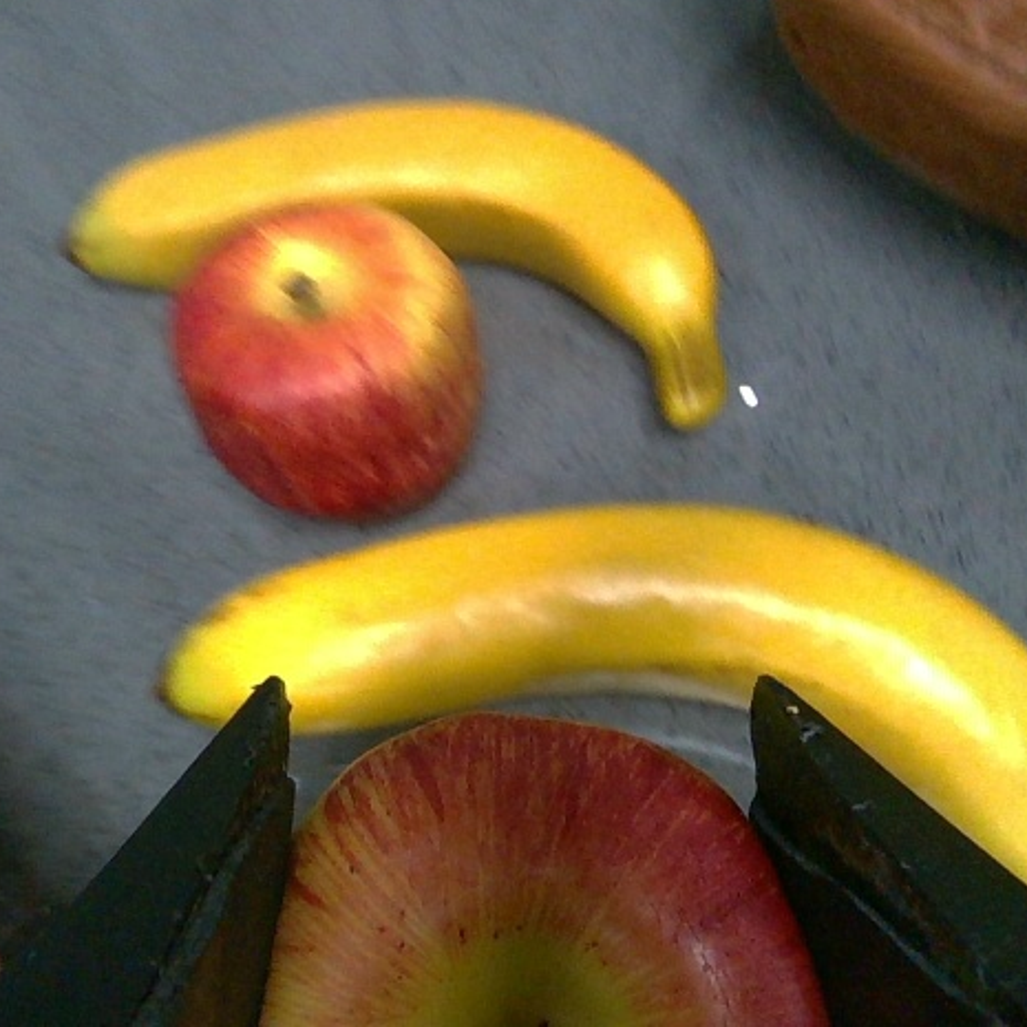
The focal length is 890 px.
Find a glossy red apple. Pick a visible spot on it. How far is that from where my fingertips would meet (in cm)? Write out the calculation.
Where the fingertips would meet: at (501, 695), depth: about 10.2 cm
Glossy red apple: at (540, 897), depth: about 7.9 cm
Forward = object depth - fingertip depth = 7.9 - 10.2 = -2.3 cm
Right of the fingertips: about 0.2 cm
Down from the fingertips: about 1.3 cm
Distance = sqrt(forward^2 + right^2 + down^2) = sqrt((-2.3)^2 + 0.2^2 + 1.3^2) = 2.6 cm
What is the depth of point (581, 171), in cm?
23.3
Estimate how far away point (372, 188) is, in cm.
24.3
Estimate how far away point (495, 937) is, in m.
0.08
